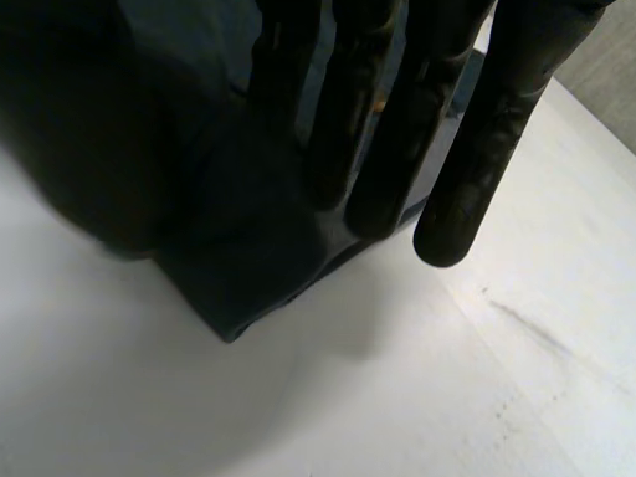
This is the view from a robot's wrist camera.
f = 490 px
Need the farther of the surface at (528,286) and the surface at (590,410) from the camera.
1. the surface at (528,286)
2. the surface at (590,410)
1
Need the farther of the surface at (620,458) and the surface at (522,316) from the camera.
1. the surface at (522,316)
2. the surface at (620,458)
1
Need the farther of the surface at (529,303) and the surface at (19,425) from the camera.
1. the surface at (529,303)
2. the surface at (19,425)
1
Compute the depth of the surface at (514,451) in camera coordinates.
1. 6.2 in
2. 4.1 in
1
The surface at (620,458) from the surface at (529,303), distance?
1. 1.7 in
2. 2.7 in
2
